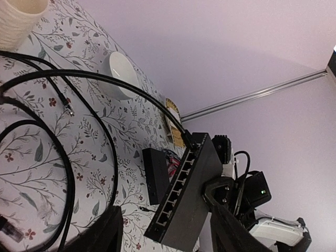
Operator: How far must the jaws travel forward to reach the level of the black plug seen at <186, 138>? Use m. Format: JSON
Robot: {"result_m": 0.133}
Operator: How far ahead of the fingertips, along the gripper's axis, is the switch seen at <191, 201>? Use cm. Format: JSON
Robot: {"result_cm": 8.6}
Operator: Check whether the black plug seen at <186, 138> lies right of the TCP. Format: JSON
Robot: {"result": true}
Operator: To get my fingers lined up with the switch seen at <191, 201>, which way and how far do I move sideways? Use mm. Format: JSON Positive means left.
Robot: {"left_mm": -32}
